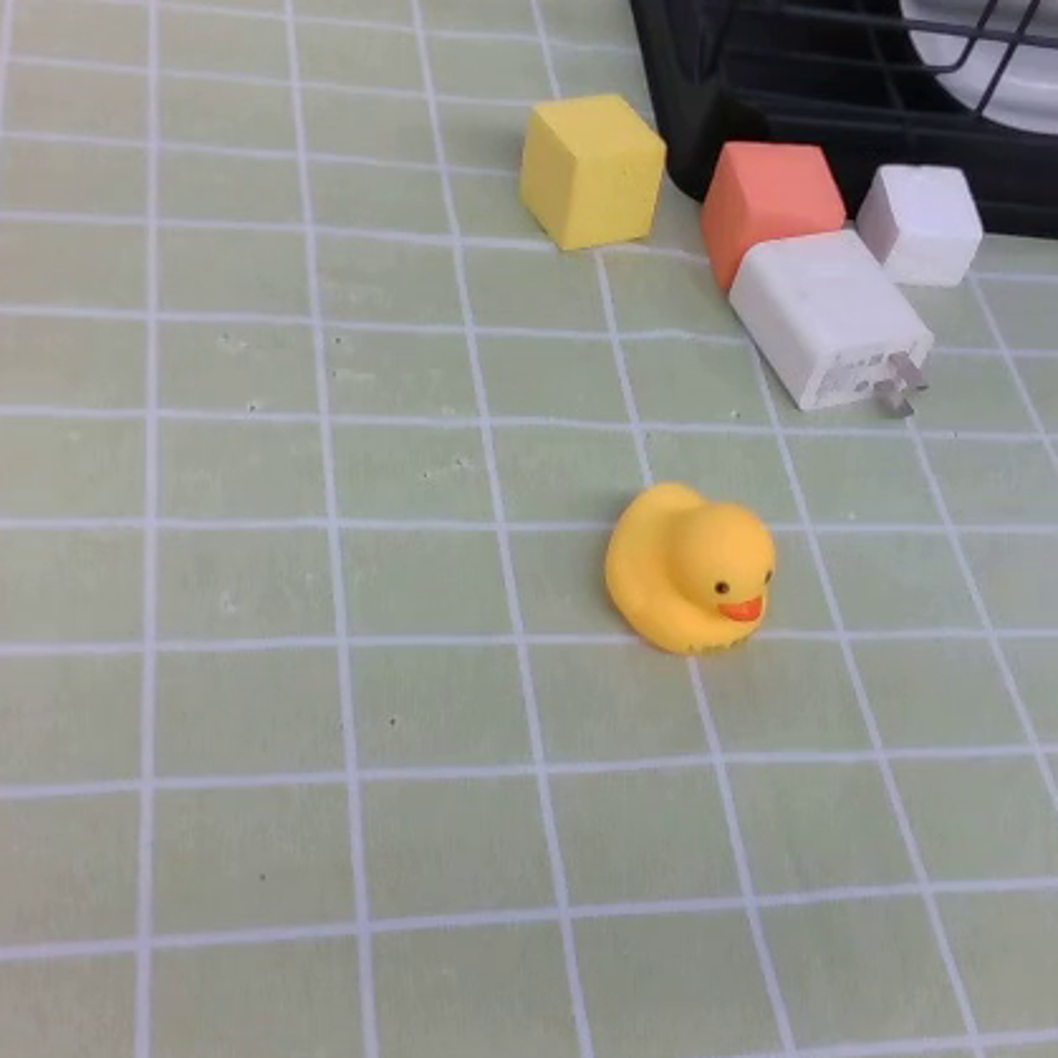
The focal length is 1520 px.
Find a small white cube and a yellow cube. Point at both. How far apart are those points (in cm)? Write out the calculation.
Small white cube: pixel (920, 220), depth ~ 53.6 cm
Yellow cube: pixel (589, 170), depth ~ 49.9 cm
Difference across the image ~ 11.6 cm
Depth difference = 53.6 - 49.9 = 3.7 cm
Straight-line distance = sqrt(difference across the image**2 + depth difference**2) = sqrt(11.6**2 + 3.7**2) = 12.2 cm
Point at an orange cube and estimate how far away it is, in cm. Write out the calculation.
Location: (771, 205)
Opposite edges: (703, 228), (826, 164)
Span in pixels = sqrt((826 - 703)**2 + (228 - 164)**2) = 139 px
Physical span ~ 4.7 cm
Distance from the camera = focal length * physical span / span in pixels = 1520 * 4.7 / 139 = 51.4 cm
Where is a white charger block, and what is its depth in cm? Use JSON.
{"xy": [826, 319], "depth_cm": 48.7}
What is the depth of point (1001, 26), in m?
0.571
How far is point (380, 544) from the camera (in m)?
0.425
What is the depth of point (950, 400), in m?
0.519
